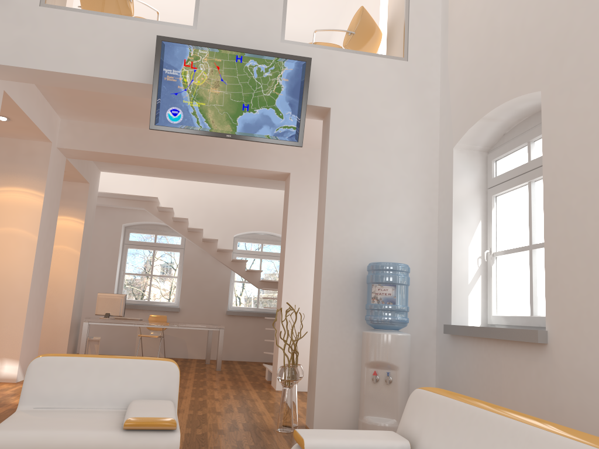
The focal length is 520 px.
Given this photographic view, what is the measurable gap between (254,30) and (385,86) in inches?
55.0

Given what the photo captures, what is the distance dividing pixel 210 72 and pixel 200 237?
5972 mm

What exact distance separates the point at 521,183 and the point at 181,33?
333cm

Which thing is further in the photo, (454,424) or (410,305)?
(410,305)

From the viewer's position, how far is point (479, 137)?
15.3ft

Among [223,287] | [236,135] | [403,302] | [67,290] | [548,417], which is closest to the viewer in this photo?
[548,417]

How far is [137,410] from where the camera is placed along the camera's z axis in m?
2.84

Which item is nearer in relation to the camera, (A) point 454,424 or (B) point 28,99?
(A) point 454,424

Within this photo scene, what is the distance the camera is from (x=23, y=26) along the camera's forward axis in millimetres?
4620

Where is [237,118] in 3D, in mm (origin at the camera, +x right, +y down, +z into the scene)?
(-562, -966, 4722)

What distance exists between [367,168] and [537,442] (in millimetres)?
3444

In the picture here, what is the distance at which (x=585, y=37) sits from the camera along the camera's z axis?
10.4 ft

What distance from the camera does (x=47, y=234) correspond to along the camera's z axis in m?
6.85

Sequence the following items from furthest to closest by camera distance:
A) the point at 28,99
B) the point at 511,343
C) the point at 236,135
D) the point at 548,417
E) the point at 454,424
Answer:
the point at 28,99 > the point at 236,135 > the point at 511,343 > the point at 548,417 > the point at 454,424

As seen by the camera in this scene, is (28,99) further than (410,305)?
Yes

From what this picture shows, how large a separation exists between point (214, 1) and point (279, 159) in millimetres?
2763

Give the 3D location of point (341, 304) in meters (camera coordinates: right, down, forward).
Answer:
(0.38, 0.73, 4.72)

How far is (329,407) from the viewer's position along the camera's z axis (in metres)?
4.56

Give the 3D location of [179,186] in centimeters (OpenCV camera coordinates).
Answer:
(-256, -82, 1104)

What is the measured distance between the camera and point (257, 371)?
29.5 feet

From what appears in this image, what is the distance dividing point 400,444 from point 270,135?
3.05 meters

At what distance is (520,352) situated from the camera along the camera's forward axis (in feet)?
11.6

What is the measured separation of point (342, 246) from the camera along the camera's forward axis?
4.82 meters
